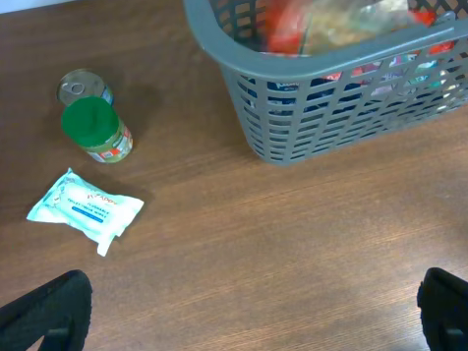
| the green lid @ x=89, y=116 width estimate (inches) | 2.7 |
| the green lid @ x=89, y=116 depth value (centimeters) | 41.8 |
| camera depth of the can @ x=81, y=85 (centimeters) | 49.5 |
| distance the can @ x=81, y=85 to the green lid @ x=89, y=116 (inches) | 4.5 |
